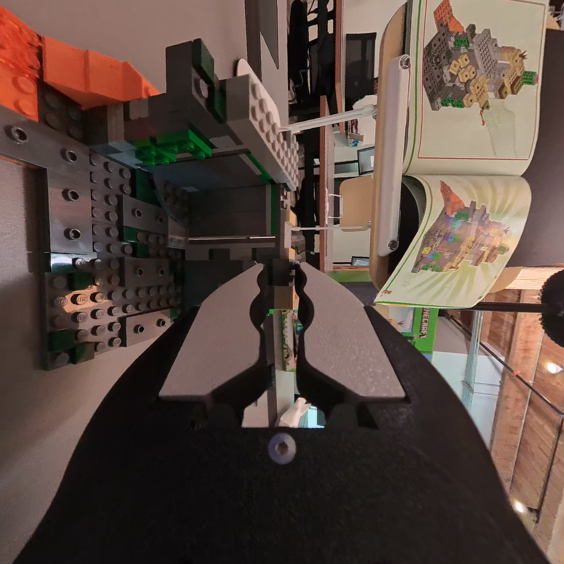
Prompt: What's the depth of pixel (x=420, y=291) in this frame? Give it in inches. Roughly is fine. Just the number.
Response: 12

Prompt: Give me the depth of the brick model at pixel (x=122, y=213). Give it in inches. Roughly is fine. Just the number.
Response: 5

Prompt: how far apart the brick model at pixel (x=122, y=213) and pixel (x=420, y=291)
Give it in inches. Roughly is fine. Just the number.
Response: 13

